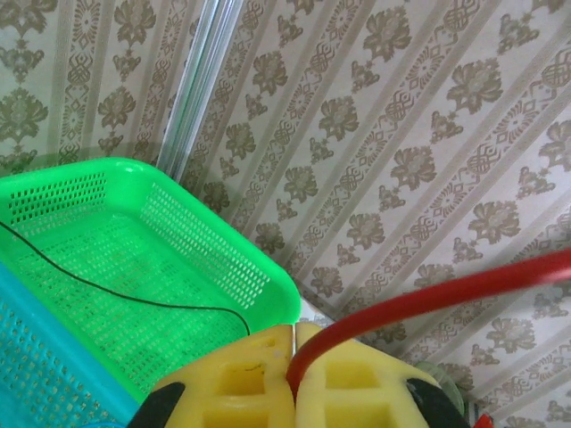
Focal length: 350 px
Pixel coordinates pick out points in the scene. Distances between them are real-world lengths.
### Now find how far point (385,117) is from point (168,338).
Approx. 0.441 metres.

### Range to point (385,117)?
Approx. 0.525 metres.

### Depth reading at point (204,238)?
Approx. 0.541 metres.

### i need the depth for point (245,161)
Approx. 0.660 metres.

### depth of point (503,36)
Approx. 0.433 metres.

### Where along the depth axis is point (12,210), counting from the camera?
Approx. 0.425 metres.

